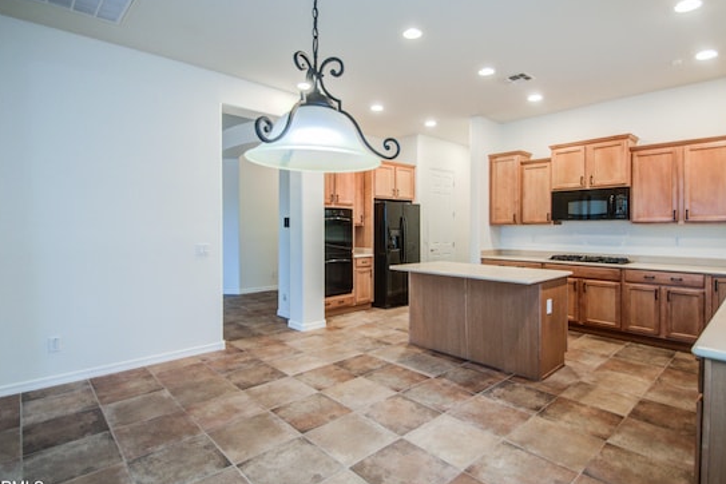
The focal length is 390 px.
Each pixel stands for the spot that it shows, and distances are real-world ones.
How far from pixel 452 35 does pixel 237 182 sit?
17.6ft

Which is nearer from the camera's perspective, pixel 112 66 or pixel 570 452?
pixel 570 452

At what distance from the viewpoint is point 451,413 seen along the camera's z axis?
9.06ft

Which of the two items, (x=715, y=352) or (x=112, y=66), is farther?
(x=112, y=66)

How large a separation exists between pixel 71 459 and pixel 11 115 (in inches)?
103

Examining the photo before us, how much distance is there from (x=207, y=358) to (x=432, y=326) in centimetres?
231

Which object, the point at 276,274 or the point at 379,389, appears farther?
the point at 276,274

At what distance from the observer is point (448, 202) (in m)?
7.36

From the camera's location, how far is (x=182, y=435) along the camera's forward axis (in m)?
2.56

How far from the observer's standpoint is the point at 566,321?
3658mm

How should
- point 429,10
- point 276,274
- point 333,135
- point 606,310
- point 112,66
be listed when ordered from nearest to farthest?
point 333,135, point 429,10, point 112,66, point 606,310, point 276,274

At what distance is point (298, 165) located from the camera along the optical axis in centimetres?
231

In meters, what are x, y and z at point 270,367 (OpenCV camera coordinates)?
(-0.87, 1.18, 3.73)

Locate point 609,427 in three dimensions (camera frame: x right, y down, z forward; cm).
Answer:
(163, 122, 255)

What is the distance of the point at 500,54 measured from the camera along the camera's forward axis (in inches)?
140

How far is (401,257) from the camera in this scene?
6.34 meters

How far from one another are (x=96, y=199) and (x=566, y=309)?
4421 mm

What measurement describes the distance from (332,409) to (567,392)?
187 centimetres

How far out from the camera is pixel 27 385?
10.6 ft

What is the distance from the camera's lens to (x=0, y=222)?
308cm

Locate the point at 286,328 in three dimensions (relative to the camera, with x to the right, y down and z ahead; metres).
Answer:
(-0.99, 1.12, 5.11)

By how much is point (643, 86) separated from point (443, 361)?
12.8 ft

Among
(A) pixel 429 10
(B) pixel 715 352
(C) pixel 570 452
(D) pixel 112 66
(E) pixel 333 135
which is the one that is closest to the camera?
(B) pixel 715 352
